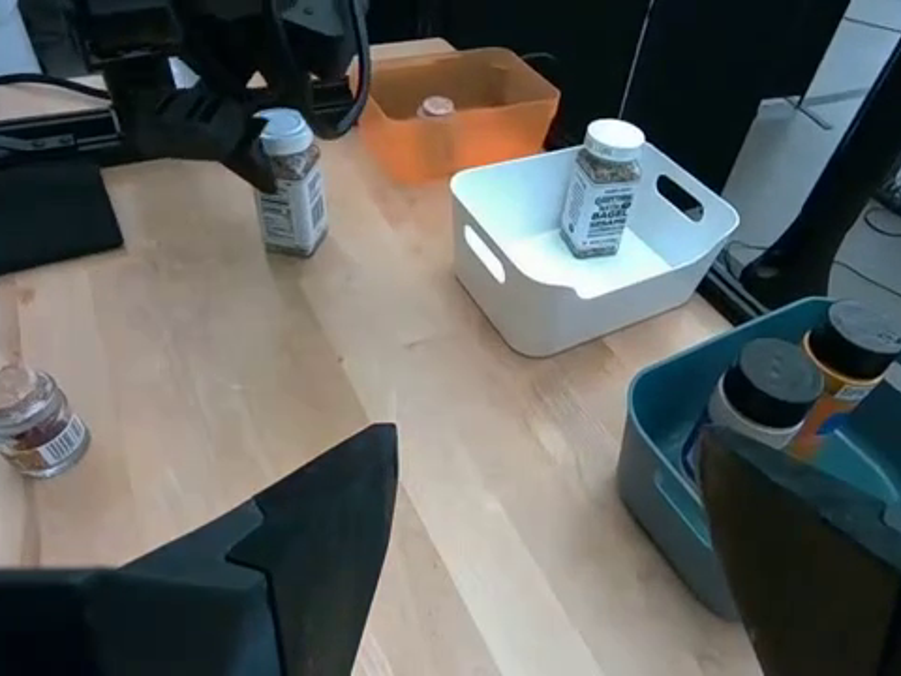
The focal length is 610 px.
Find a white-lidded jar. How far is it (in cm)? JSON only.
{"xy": [291, 207], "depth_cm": 45.3}
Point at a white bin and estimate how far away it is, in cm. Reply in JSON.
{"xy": [554, 299], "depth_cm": 39.9}
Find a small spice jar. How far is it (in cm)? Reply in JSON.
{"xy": [21, 412], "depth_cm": 30.9}
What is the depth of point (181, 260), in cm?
47.8
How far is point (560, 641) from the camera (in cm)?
31.7
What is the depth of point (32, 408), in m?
0.312
